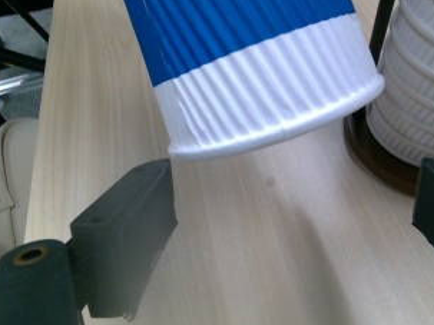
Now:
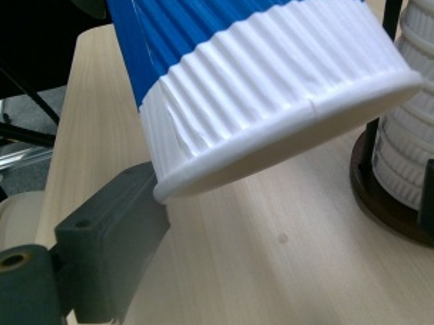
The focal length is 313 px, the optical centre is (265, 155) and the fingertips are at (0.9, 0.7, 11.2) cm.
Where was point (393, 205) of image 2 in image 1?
[381, 155]
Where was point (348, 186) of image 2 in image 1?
[340, 133]
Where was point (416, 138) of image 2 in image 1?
[411, 89]
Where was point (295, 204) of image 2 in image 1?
[286, 148]
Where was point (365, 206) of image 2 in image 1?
[354, 154]
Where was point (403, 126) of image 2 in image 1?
[399, 76]
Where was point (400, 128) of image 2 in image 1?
[396, 77]
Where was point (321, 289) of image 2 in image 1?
[303, 231]
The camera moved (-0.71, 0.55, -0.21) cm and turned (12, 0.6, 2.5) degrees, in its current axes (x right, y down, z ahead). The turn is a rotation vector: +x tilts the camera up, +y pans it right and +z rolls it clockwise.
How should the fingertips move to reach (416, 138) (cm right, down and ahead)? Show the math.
Same point in image 1: (411, 89)
Lens distortion: small
Corrected for the turn = (411, 89) rotated by (-12, -0.6, -2.5) degrees = (402, 150)
Shift in x = 402 - 416 = -14 px
Pixels from centre = 402 - 265 = 137 px
Depth = (focal length × move right - pixels from centre × move ahead) / shift = (313 × (-0.71) - 137 × (-0.21)) / (-14) = (-222.23 - (-28.77)) / (-14) = -193.46 / (-14) = 13.8 cm
Right of the camera = (x - centre x) × depth / focal length = (416 - 265) × 13.8 / 313 = 6.7 cm
Down from the camera = (y - centre y) × depth / focal length = (138 - 155) × 13.8 / 313 = -0.7 cm
From the fingertips = (right, down, depth) - fingertips = (6.7, -0.7, 13.8) - (0.9, 0.7, 11.2) = (5.8, -1.4, 2.6) cm
Between the fingers? no
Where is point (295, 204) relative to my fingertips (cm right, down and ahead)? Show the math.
Same point in image 1: (286, 148)
Lens distortion: small
Corrected for the turn = (286, 148) rotated by (-12, -0.6, -2.5) degrees = (284, 213)
Shift in x = 284 - 295 = -11 px
Pixels from centre = 284 - 265 = 19 px
Depth = (focal length × move right - pixels from centre × move ahead) / shift = (313 × (-0.71) - 19 × (-0.21)) / (-11) = (-222.23 - (-3.99)) / (-11) = -218.24 / (-11) = 19.8 cm
Right of the camera = (x - centre x) × depth / focal length = (295 - 265) × 19.8 / 313 = 1.9 cm
Down from the camera = (y - centre y) × depth / focal length = (204 - 155) × 19.8 / 313 = 3.1 cm
From the fingertips = (right, down, depth) - fingertips = (1.9, 3.1, 19.8) - (0.9, 0.7, 11.2) = (1.0, 2.4, 8.6) cm
Between the fingers? no
